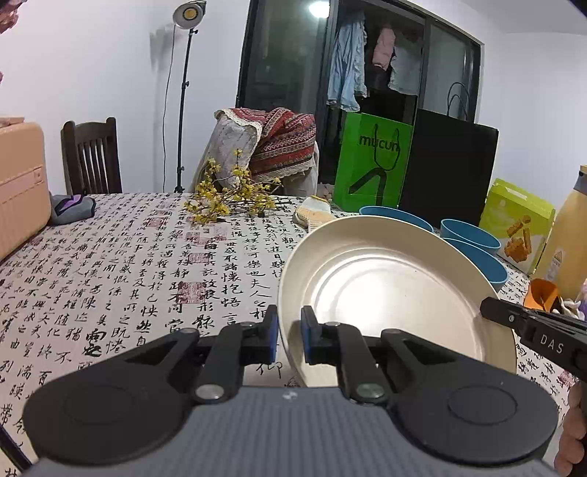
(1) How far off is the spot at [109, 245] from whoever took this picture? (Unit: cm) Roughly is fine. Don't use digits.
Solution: forty-one centimetres
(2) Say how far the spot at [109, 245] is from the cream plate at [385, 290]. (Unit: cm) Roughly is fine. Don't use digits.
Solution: forty-five centimetres
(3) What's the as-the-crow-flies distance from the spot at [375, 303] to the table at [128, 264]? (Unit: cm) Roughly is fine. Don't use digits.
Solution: thirty-six centimetres
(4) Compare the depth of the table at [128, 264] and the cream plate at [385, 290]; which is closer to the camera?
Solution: the cream plate
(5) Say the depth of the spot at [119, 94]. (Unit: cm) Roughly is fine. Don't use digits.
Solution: one hundred two centimetres
